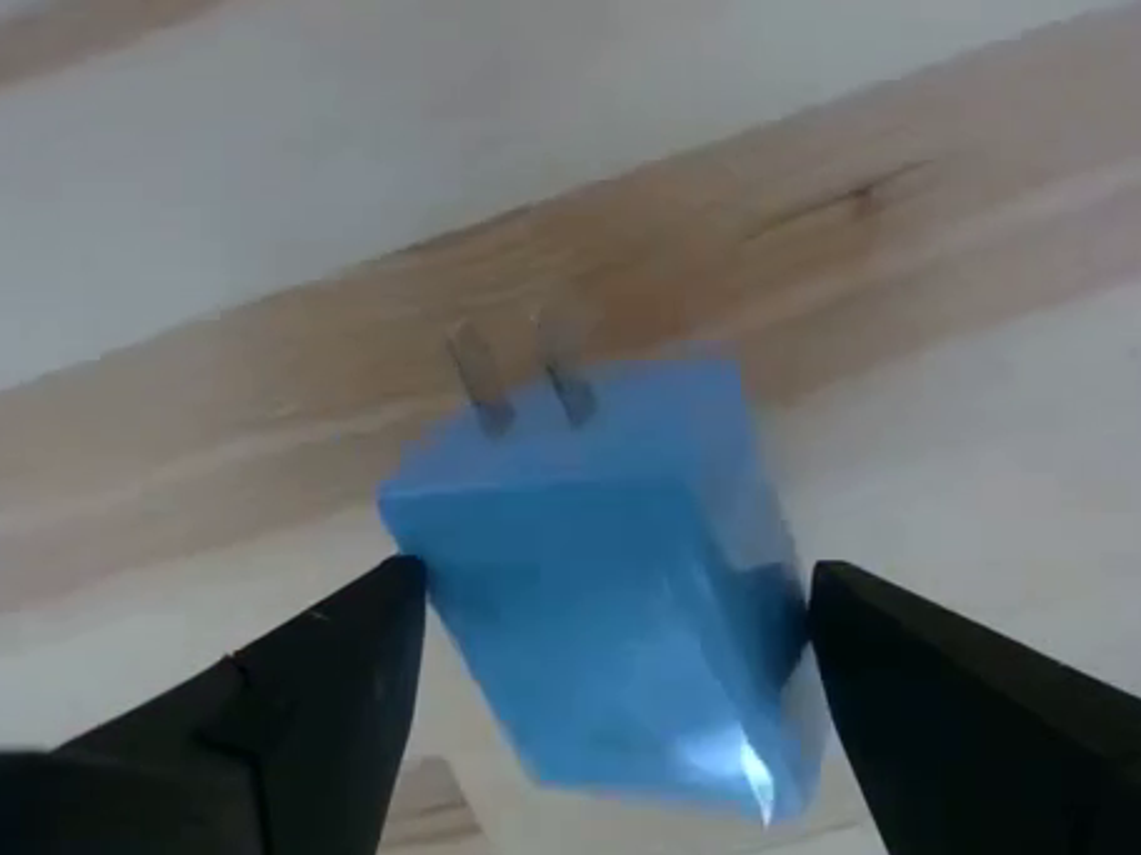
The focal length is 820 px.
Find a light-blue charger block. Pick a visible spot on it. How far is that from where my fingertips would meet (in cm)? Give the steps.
Where the fingertips would meet: at (619, 595), depth ≈ 10.9 cm
Light-blue charger block: at (599, 536), depth ≈ 9.6 cm
Ahead = object depth − fingertip depth = 9.6 − 10.9 = -1.3 cm
Right of the fingertips ≈ -0.4 cm
Down from the fingertips ≈ -0.9 cm
Straight-line distance = √(ahead² + right² + down²) = √((-1.3)² + (-0.4)² + (-0.9)²) = 1.6 cm
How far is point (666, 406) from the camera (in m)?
0.106
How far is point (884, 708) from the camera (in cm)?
8.6
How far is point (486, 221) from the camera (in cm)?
11.4
